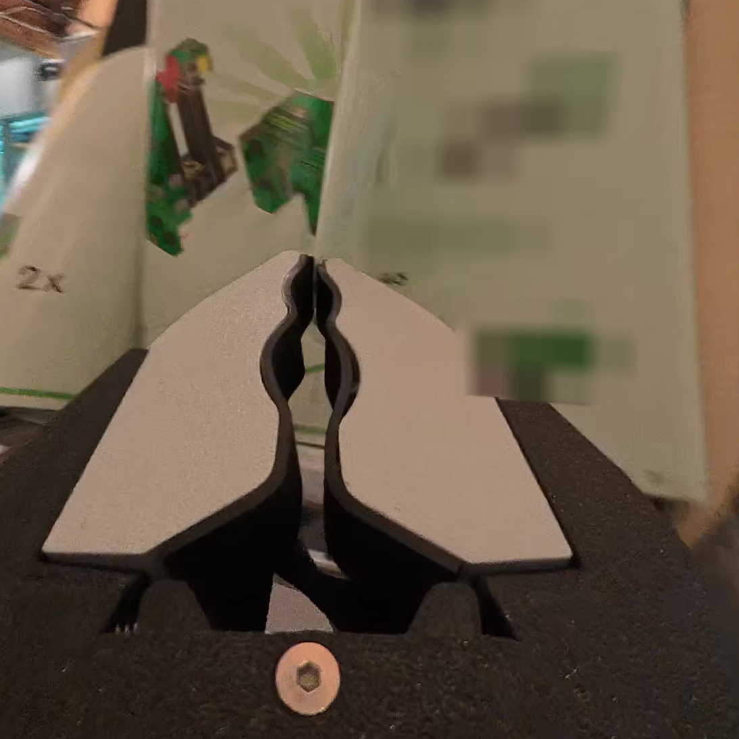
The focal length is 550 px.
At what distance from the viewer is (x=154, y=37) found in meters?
0.23

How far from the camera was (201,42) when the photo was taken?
219 millimetres

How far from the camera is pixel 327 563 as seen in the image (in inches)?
13.27

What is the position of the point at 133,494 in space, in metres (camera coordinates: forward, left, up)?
(0.070, 0.031, -0.016)

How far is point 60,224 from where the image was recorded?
190 mm

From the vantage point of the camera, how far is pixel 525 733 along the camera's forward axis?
2.06 inches

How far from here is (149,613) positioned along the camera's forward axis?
0.192ft

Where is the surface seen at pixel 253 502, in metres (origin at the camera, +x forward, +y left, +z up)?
(0.070, 0.015, -0.016)

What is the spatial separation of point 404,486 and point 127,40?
309 mm

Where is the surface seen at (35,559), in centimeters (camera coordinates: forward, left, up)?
(6.2, 3.9, -2.2)

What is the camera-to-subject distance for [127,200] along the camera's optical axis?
8.07 inches

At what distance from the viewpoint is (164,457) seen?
75mm

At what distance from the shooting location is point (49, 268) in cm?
18.2

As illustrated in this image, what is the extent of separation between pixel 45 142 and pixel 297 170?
12.0 cm
